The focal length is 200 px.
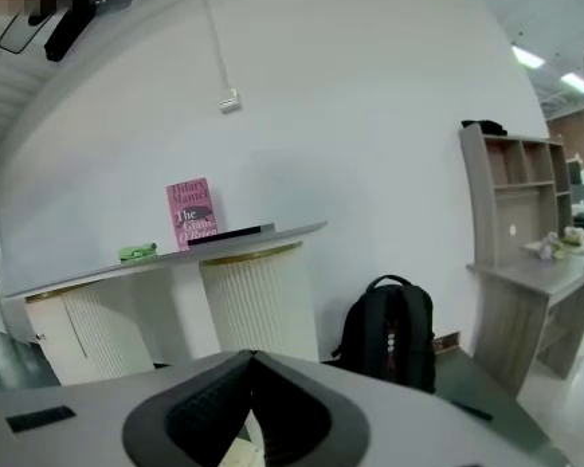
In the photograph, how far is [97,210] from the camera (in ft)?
2.70

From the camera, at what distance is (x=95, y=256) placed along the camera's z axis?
0.84 metres

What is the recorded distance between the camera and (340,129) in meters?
0.81

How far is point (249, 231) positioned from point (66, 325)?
0.64m

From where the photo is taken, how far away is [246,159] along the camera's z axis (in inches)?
31.90

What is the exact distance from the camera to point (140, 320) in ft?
2.82

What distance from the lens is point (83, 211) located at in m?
0.82

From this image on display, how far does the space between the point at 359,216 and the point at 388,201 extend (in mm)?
139

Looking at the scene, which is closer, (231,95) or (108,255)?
(231,95)

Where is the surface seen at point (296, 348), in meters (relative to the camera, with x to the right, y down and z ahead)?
(0.017, 0.263, 0.429)

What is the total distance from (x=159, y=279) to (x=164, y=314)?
19.0 centimetres

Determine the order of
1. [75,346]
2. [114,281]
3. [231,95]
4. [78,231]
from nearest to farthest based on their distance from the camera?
[75,346] < [114,281] < [231,95] < [78,231]

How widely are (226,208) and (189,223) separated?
0.17m

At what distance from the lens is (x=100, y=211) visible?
2.703 ft

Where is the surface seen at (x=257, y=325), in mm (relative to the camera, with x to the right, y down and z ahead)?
(-69, 195, 399)

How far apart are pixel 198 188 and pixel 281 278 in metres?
0.52

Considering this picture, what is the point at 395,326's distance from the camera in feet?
2.10

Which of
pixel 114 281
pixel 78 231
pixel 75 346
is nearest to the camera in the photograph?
pixel 75 346

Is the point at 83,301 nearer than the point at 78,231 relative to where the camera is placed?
Yes

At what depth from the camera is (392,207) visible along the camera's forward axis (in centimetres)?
81.8

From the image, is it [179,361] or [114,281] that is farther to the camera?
[179,361]

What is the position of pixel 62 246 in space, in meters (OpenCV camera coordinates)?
(-1.514, 0.042, 0.836)

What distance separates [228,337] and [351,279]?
1.859ft
